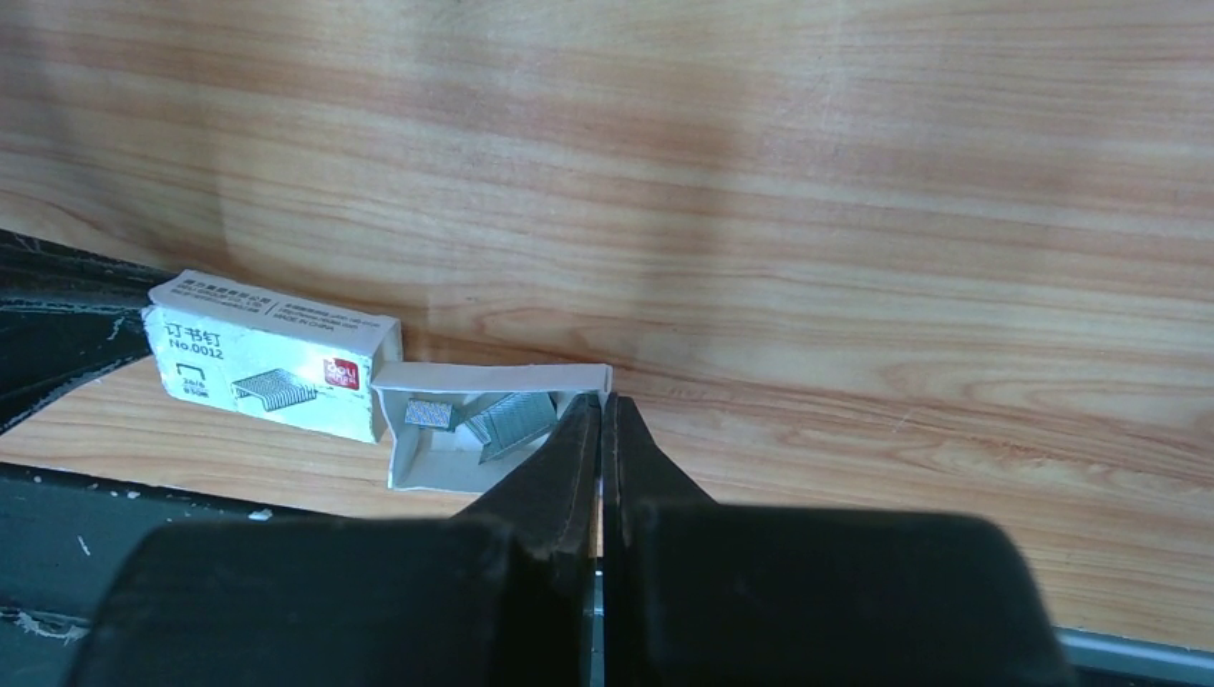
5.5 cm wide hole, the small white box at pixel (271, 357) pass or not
yes
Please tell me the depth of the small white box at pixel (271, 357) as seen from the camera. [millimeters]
143 mm
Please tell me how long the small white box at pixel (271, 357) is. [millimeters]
55 mm
